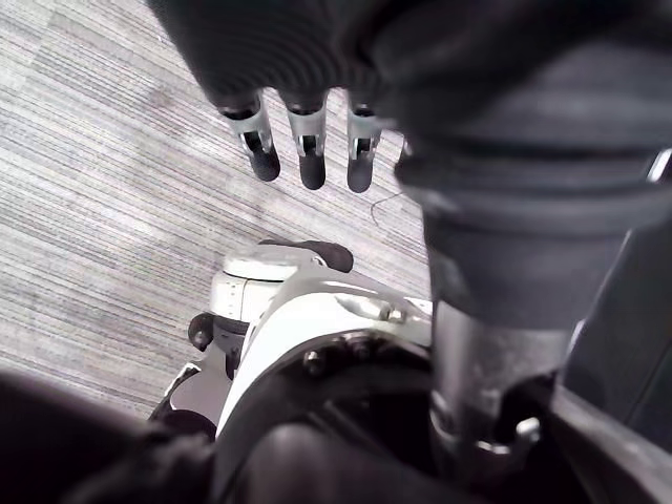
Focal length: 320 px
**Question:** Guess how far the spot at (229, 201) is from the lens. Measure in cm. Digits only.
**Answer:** 54.9

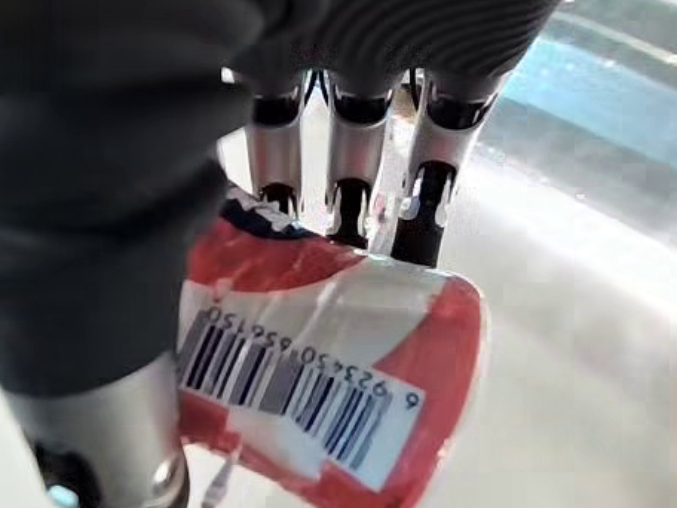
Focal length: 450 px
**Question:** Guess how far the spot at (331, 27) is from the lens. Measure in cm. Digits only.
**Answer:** 8.3

